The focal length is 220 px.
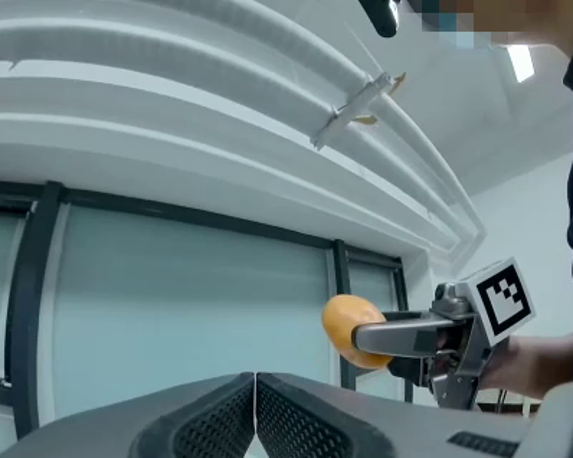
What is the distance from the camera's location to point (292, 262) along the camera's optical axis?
1368 millimetres

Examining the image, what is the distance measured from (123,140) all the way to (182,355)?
3.099 ft

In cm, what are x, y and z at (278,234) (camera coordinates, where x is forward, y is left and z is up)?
(132.8, 4.7, -3.0)

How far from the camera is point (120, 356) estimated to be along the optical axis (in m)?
0.65

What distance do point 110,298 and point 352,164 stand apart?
1442 millimetres

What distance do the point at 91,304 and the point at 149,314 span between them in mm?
260

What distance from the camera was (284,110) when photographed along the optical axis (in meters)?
0.83

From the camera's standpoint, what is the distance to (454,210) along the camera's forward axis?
1.82m

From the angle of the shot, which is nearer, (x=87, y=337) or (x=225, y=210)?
(x=87, y=337)

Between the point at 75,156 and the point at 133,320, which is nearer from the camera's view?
the point at 75,156

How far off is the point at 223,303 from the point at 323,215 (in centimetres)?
71.0

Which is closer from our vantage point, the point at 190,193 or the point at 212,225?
the point at 190,193

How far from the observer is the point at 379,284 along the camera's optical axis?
6.134 ft

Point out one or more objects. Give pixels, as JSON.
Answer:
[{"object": "food", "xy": [343, 321]}]

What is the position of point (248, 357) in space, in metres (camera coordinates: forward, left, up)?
(0.971, 0.183, -0.657)

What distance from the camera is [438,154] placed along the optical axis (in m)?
1.12

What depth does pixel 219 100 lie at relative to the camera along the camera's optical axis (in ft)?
2.79

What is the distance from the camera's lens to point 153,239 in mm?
923
